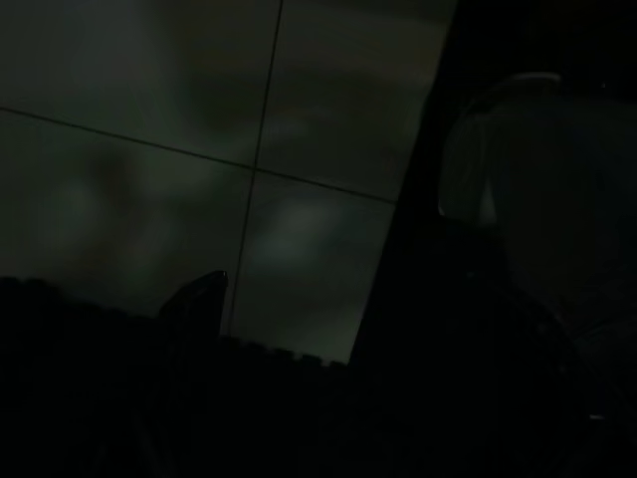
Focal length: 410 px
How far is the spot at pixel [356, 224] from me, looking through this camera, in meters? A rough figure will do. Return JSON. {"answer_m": 0.60}
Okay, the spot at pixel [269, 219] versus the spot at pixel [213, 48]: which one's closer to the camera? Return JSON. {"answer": "spot at pixel [213, 48]"}
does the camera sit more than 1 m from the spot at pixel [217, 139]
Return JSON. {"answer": false}
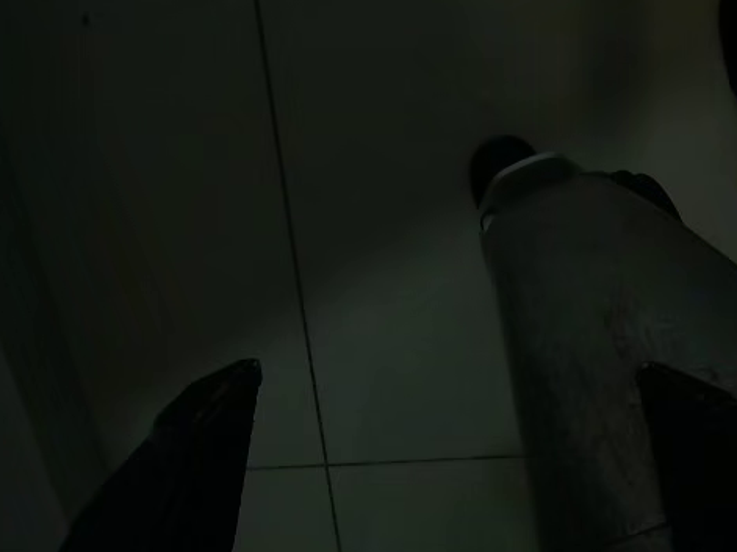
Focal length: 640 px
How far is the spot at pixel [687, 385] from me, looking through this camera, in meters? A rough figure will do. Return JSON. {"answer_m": 0.10}
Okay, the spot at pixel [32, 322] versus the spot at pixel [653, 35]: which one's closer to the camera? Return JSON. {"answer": "spot at pixel [653, 35]"}
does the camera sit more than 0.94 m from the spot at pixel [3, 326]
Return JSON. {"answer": false}
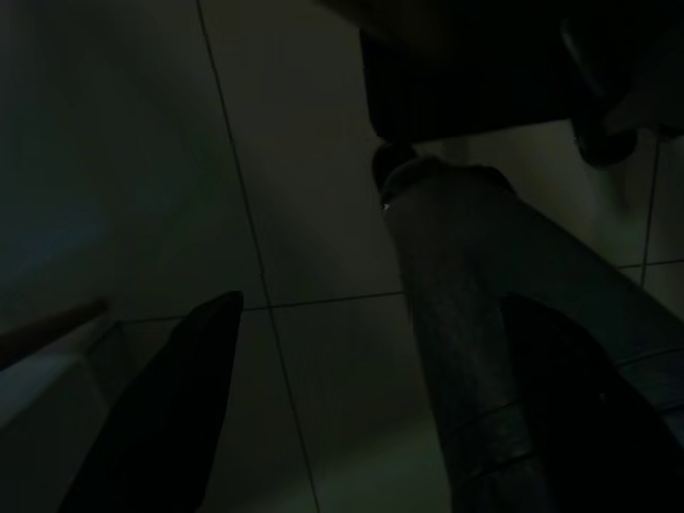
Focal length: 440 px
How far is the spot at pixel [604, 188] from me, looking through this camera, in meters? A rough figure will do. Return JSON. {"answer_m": 0.59}
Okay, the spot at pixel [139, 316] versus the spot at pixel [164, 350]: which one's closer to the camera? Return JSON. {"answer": "spot at pixel [164, 350]"}
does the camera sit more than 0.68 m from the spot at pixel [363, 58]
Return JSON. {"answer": false}
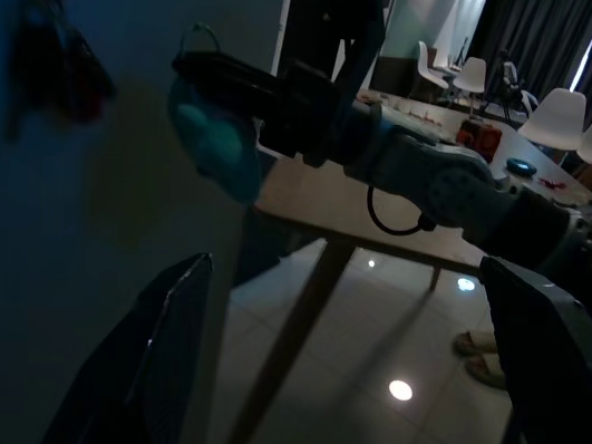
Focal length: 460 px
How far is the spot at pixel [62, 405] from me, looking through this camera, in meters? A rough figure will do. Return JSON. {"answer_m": 0.07}
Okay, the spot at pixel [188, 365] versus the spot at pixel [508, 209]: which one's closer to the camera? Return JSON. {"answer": "spot at pixel [188, 365]"}
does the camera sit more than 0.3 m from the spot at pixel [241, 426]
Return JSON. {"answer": true}
